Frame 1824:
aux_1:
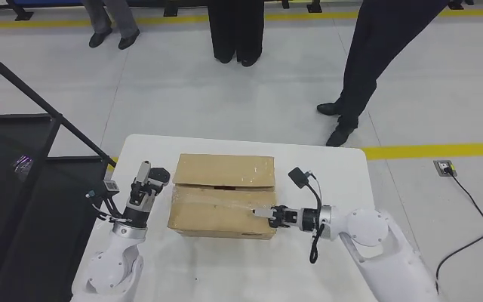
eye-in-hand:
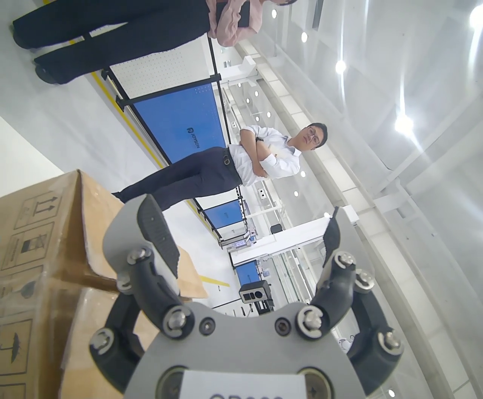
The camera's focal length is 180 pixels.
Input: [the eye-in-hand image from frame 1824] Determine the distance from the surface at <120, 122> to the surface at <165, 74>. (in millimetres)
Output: 708 millimeters
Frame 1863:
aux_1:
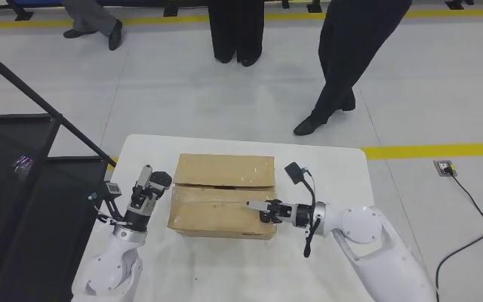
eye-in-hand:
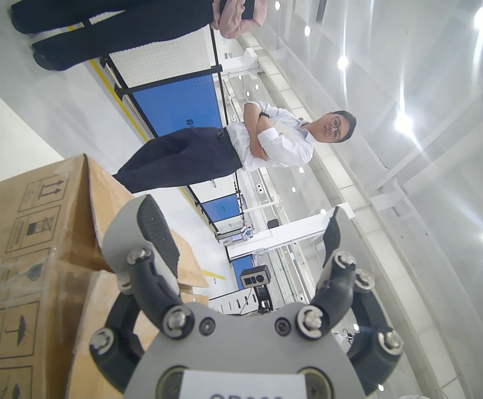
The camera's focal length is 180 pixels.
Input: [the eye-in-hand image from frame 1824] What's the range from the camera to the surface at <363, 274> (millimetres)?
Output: 76 millimeters
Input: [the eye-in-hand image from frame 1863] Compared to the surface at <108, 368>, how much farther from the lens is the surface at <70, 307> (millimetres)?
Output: 60 millimeters
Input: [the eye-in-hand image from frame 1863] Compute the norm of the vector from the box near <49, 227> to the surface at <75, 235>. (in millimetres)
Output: 20 millimeters
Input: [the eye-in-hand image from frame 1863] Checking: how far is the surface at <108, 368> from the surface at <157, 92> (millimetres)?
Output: 2567 millimeters
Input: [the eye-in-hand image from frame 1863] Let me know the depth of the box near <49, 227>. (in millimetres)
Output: 134 millimeters
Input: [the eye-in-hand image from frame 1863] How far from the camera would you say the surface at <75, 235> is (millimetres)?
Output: 140 millimeters
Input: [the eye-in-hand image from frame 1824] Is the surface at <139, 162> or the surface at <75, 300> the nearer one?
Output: the surface at <75, 300>
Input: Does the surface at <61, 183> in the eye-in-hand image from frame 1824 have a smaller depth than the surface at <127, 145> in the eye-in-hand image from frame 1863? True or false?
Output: true
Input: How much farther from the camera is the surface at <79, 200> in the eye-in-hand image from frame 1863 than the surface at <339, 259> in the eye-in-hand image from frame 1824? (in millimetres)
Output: 74 millimeters
